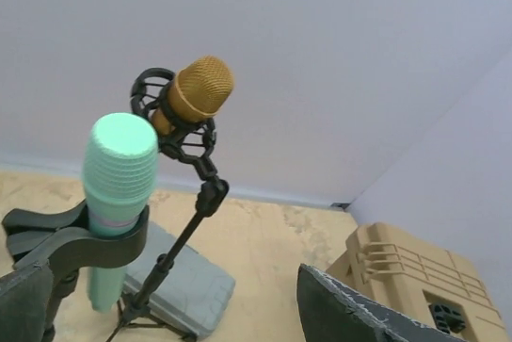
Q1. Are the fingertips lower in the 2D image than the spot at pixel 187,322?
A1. No.

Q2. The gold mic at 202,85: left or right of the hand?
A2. Right.

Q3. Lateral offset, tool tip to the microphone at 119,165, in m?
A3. 0.033 m left.

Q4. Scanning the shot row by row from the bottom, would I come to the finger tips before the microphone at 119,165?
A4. Yes.

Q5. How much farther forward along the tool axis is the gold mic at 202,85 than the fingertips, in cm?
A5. Roughly 21.4 cm.

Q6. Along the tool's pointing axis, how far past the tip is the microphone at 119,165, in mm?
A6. Roughly 79 mm.

